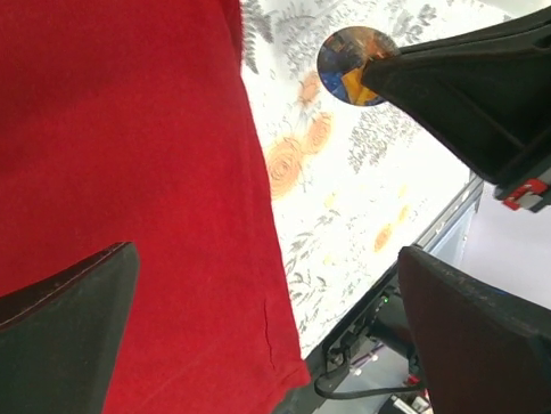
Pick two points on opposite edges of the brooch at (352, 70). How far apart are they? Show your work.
Physical span ≈ 3.7 cm
Opposite edges: (343, 101), (365, 26)
Span in pixels = √((365 − 343)² + (101 − 26)²) = 78 px
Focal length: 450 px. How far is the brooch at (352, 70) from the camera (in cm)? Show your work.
Depth = focal length × physical span / span in pixels = 450 × 3.7 / 78 = 21.3 cm
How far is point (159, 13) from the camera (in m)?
0.184
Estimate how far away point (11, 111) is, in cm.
15.8
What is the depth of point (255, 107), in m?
0.257
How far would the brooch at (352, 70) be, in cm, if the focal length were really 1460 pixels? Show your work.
Depth = focal length × physical span / span in pixels = 1460 × 3.7 / 78 = 69.3 cm
